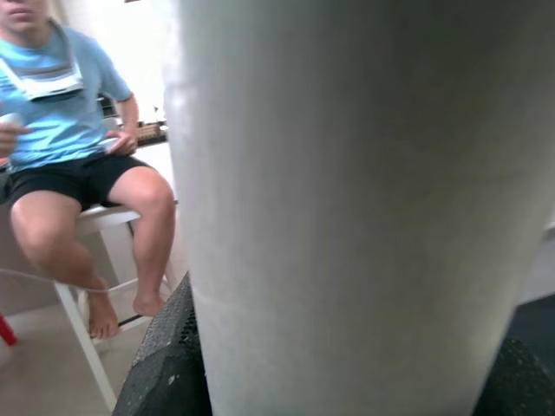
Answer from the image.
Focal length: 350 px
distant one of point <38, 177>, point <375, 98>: point <38, 177>
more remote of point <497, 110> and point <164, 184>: point <164, 184>
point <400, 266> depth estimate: 5.0 centimetres
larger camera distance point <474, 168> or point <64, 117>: point <64, 117>
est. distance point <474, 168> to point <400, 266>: 1.6 centimetres
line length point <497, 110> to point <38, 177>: 115.9 centimetres
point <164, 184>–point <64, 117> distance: 35.5 centimetres
